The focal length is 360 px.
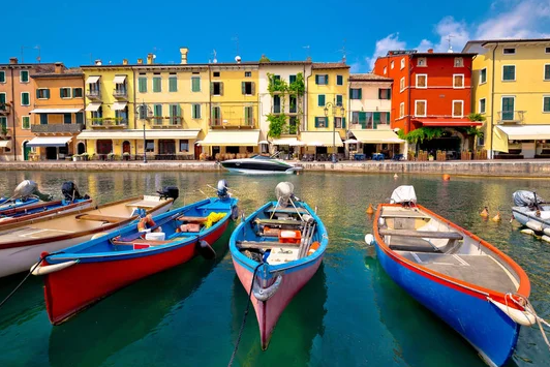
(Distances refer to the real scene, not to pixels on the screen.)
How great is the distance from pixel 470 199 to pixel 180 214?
15.3 metres

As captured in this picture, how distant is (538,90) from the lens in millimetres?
35137

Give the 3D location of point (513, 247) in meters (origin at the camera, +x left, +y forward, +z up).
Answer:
(-6.67, 9.96, -1.79)

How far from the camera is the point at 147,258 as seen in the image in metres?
6.68

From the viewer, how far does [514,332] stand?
4068 millimetres

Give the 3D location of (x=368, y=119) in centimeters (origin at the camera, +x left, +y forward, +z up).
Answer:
(-1069, 4054, 733)

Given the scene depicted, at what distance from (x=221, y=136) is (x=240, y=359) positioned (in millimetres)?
34772

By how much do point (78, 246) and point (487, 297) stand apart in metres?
6.25

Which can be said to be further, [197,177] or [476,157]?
[476,157]

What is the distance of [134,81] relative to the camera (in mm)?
39835

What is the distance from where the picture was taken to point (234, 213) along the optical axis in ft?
40.2

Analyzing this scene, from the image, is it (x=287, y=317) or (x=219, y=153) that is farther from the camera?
(x=219, y=153)

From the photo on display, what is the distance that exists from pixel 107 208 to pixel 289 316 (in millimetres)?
7397

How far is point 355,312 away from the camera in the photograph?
251 inches

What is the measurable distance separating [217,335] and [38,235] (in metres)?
5.03

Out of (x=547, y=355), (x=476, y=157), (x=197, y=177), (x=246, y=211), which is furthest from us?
(x=476, y=157)

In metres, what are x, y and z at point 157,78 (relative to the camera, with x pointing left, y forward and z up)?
(13.17, 39.86, 11.84)

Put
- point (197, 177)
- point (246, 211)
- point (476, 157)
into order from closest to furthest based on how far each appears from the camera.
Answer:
1. point (246, 211)
2. point (197, 177)
3. point (476, 157)

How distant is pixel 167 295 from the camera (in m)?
7.01

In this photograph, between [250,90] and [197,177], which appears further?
[250,90]

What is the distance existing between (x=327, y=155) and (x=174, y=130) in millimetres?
17366

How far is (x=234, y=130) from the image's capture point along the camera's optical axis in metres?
40.2

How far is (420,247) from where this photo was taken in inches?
292
